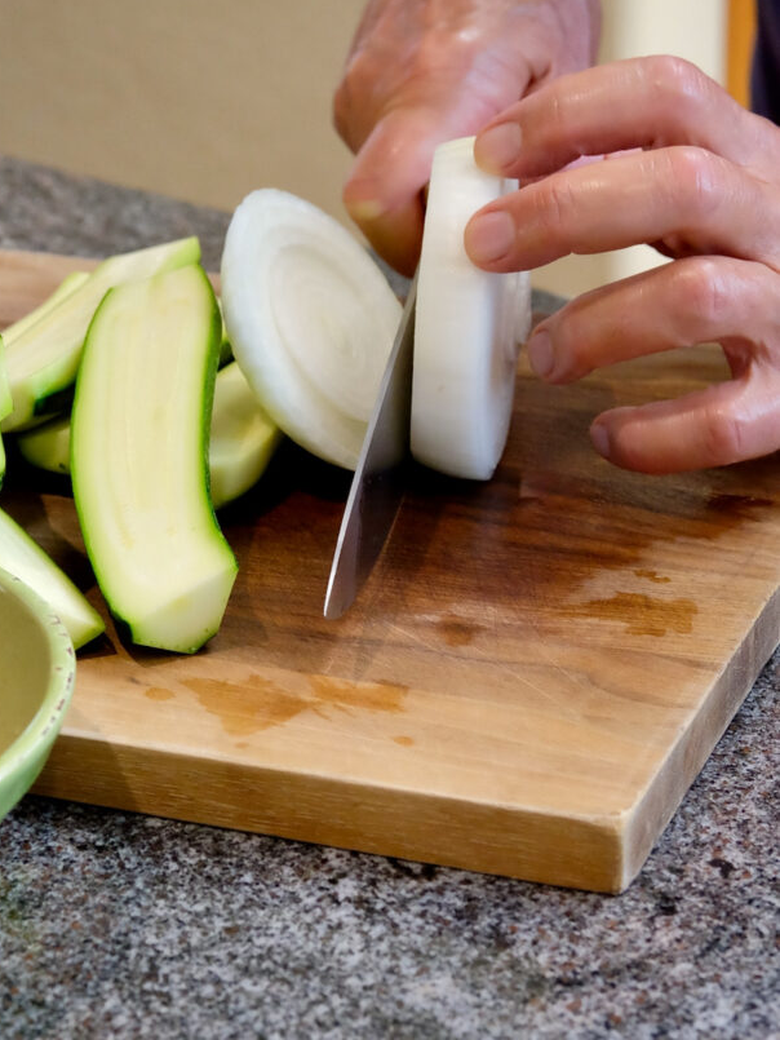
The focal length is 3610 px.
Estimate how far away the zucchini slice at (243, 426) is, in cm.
94.2
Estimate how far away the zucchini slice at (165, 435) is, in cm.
89.4
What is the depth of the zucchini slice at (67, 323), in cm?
96.4
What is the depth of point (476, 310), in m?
0.905
